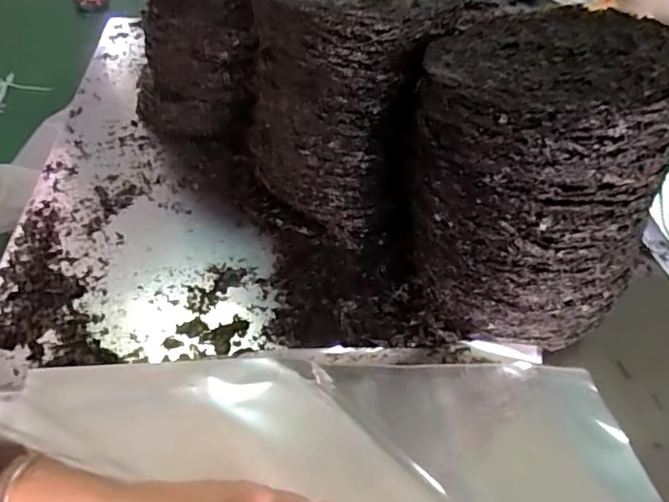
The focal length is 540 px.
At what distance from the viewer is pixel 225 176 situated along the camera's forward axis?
720mm

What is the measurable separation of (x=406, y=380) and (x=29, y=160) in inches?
49.48

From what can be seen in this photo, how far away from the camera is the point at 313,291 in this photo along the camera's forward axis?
0.579 meters

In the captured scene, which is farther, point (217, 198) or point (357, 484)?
point (217, 198)

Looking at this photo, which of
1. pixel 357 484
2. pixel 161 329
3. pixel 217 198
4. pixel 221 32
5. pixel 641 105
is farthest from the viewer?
pixel 217 198

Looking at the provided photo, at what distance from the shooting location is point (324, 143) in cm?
57.2

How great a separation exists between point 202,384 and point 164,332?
0.094 m

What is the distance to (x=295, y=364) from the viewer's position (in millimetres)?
502

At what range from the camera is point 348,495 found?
43.1cm

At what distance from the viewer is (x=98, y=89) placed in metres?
0.859

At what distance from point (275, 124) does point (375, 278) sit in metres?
0.203

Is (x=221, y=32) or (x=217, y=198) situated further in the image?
(x=217, y=198)

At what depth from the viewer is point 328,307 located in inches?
21.96

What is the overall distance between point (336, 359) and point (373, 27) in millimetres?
297

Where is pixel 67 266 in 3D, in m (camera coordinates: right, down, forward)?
(-0.296, 0.018, 0.580)

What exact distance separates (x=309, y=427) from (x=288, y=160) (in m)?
0.289

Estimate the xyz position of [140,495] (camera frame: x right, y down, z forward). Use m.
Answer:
(-0.111, 0.140, 0.307)

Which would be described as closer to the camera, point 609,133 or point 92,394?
point 609,133

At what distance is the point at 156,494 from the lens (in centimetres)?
31.0

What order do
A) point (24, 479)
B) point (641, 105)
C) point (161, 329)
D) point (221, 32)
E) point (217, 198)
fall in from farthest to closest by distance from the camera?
point (217, 198), point (221, 32), point (161, 329), point (641, 105), point (24, 479)

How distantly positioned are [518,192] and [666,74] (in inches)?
5.06

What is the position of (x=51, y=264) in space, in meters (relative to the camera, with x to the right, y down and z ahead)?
(-0.315, 0.015, 0.581)

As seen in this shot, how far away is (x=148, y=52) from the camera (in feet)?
2.365
